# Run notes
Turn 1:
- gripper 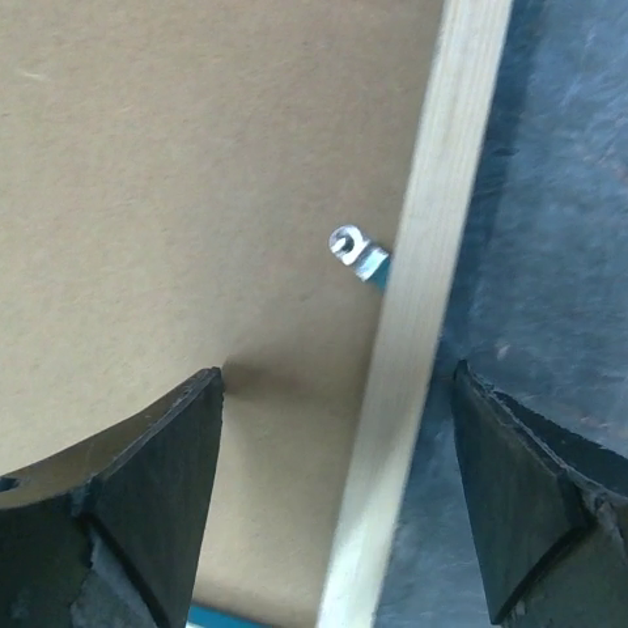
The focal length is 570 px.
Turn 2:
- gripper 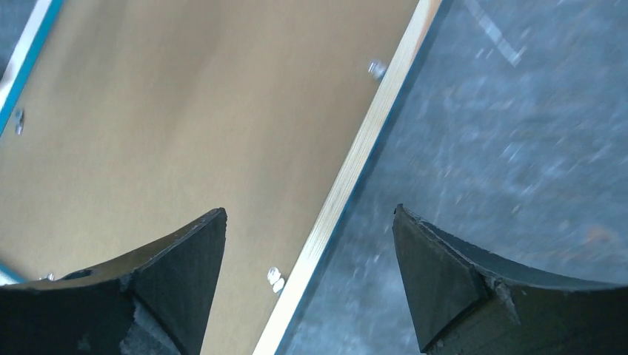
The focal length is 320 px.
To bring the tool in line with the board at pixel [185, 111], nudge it left.
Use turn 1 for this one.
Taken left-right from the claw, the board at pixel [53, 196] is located 3.3 inches to the left.
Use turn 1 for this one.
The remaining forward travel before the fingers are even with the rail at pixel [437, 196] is 1.3 inches.
